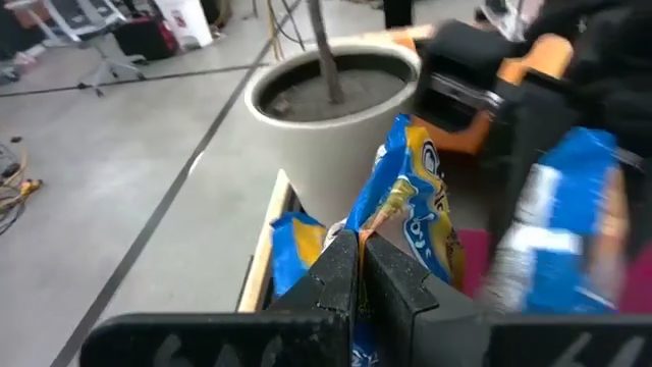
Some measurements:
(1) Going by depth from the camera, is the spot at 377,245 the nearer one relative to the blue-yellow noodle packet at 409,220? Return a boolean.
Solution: True
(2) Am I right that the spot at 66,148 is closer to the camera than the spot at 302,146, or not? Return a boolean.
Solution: False
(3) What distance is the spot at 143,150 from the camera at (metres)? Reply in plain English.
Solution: Close to 2.13 m.
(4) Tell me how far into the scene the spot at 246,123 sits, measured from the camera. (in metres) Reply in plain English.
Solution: The spot at 246,123 sits about 2.17 m away.
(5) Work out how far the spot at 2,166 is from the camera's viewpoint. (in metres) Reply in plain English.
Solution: The camera is 2.24 m from the spot at 2,166.
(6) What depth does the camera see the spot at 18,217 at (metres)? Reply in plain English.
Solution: Close to 1.82 m.
